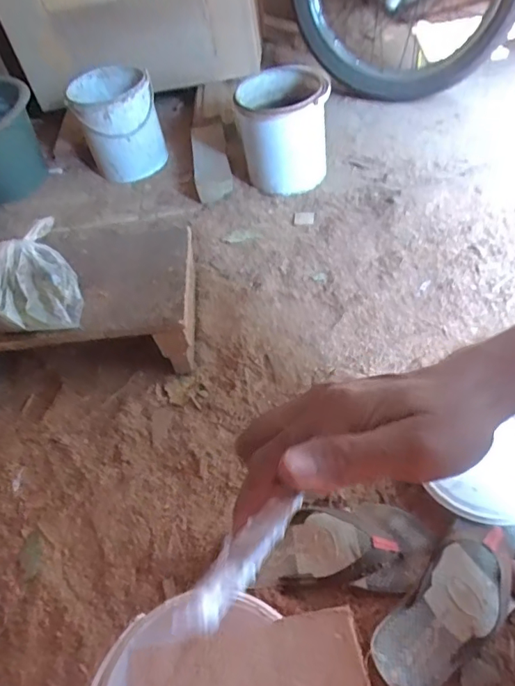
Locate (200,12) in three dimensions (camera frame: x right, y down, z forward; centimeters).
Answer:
(-12.3, -71.7, 109.5)

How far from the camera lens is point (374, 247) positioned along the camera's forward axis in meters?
0.952

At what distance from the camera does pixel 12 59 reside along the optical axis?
46.01 inches

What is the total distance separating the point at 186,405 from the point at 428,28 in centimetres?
107.2

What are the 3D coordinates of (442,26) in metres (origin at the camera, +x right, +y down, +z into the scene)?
(0.431, -0.736, 1.173)

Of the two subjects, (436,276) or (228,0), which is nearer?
(436,276)

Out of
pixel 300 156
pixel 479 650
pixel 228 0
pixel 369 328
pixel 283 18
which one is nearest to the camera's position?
pixel 479 650

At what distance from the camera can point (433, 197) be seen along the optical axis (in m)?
0.937

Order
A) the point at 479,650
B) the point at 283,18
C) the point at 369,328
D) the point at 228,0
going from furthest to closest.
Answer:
the point at 283,18 → the point at 228,0 → the point at 369,328 → the point at 479,650

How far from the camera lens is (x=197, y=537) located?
0.665 m

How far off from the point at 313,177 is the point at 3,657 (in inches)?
36.91

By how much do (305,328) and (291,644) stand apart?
682mm

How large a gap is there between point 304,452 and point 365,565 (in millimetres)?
427

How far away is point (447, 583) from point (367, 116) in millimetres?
1016

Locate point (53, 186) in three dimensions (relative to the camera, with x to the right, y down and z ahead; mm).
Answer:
(-459, -354, 1139)

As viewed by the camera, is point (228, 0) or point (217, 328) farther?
point (228, 0)

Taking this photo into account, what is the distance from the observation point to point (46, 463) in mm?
745

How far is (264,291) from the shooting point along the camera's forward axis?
35.88 inches

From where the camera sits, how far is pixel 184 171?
3.689 ft

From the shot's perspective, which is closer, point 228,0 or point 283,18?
point 228,0

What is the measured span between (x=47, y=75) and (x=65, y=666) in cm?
118.4

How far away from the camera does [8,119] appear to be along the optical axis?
1037mm

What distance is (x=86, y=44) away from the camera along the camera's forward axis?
1.092 metres
